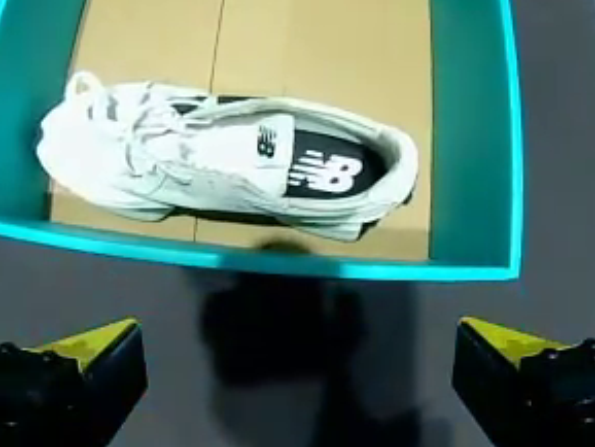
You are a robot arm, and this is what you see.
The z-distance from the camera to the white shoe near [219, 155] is 27.6 cm.
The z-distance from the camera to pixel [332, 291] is 38.5 cm.
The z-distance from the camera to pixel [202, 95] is 31.0 cm.
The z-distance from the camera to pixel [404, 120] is 39.3 cm.
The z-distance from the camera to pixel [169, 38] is 36.7 cm.
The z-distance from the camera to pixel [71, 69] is 35.6 cm.
